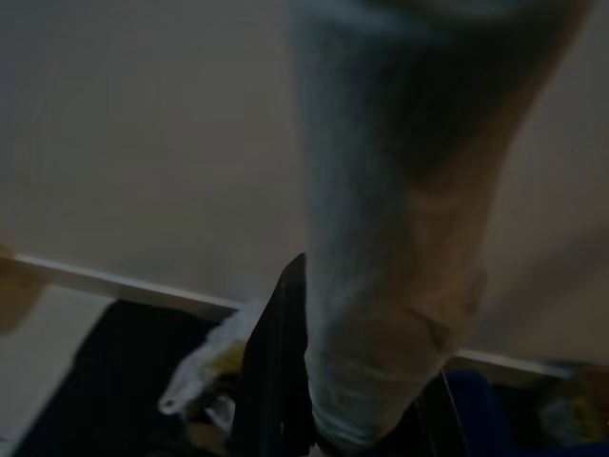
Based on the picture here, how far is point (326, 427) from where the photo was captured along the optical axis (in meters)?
0.063

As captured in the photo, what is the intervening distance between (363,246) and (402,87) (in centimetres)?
2.0

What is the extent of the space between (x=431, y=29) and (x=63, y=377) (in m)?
0.976

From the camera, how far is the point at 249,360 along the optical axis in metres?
0.072

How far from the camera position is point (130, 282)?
33.75 inches

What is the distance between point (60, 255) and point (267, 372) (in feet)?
3.139

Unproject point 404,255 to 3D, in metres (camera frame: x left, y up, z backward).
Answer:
(-0.012, -0.003, -0.050)

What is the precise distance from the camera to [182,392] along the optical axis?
69.8cm

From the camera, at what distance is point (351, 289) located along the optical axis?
0.177 feet

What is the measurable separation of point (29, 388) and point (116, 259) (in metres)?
0.312

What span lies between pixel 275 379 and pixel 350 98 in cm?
4.6

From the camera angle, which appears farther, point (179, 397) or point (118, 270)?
point (118, 270)

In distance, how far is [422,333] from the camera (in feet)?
0.182

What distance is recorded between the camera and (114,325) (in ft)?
2.836

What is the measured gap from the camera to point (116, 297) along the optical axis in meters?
0.911

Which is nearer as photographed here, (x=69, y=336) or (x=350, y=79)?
(x=350, y=79)

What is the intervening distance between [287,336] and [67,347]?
95.4 cm

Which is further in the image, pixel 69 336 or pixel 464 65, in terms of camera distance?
pixel 69 336

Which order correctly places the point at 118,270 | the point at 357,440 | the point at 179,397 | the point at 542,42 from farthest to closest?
1. the point at 118,270
2. the point at 179,397
3. the point at 357,440
4. the point at 542,42

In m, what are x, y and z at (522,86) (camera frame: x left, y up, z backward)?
(-0.023, 0.015, -0.040)

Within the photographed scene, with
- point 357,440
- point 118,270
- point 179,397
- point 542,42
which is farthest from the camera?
point 118,270

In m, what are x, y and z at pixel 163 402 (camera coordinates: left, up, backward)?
(0.265, -0.319, -0.707)

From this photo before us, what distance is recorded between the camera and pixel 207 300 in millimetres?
827
